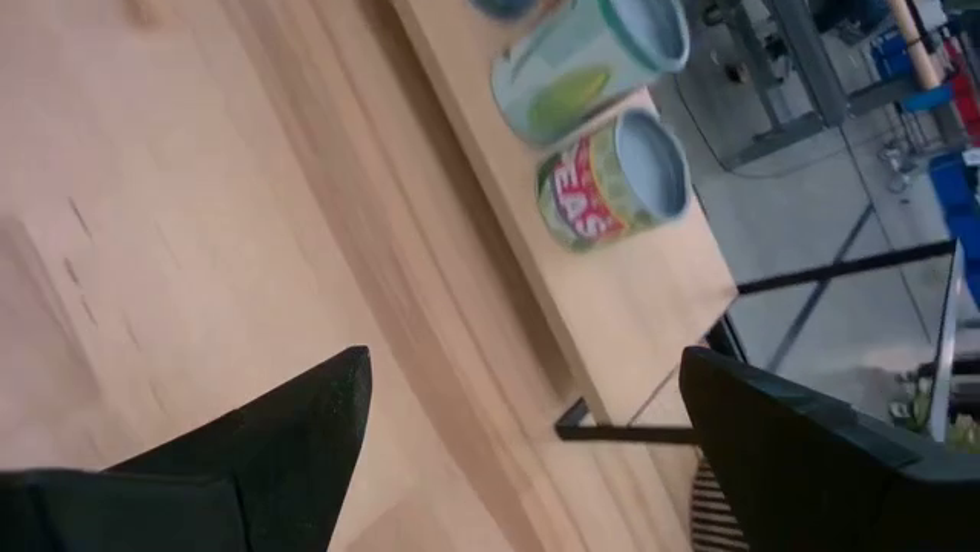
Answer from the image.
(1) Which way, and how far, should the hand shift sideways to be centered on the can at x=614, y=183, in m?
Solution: From here, 0.052 metres right.
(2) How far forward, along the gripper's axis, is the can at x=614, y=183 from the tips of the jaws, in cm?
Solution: Roughly 14.8 centimetres ahead of the tips.
